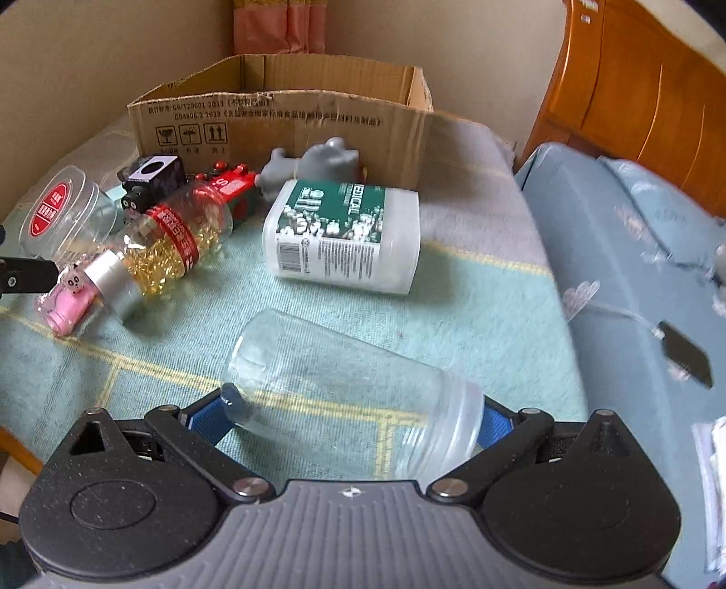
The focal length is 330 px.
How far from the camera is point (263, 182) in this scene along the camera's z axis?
8.29 inches

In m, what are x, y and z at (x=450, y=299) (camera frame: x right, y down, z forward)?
(0.060, -0.007, 0.201)

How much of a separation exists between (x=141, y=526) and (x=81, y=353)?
0.163 meters

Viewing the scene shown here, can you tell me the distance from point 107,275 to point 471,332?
20.2 cm

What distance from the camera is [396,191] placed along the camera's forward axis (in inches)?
7.54

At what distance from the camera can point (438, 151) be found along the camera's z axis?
33.2 cm

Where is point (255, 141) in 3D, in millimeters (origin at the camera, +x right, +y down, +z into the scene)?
(-73, -129, 227)

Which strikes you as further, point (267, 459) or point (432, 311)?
point (432, 311)

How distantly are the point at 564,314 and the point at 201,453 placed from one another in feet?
0.771

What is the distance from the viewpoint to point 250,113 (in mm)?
208

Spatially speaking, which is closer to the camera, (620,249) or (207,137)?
(207,137)

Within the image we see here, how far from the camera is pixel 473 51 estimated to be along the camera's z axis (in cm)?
76.4

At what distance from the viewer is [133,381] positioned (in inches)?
5.70

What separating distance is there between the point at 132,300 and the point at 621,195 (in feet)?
3.278

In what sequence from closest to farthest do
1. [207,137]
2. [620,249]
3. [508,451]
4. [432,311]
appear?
[508,451]
[432,311]
[207,137]
[620,249]

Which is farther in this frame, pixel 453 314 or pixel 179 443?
pixel 453 314

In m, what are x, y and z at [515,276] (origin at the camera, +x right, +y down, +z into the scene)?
(0.117, -0.025, 0.222)

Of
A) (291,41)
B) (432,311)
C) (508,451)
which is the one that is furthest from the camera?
(291,41)

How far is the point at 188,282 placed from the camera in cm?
18.8

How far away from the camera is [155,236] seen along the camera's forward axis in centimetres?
15.7

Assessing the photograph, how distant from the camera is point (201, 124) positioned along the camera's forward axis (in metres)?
0.215

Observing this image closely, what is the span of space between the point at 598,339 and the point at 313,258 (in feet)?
1.702

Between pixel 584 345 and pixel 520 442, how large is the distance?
1.811ft
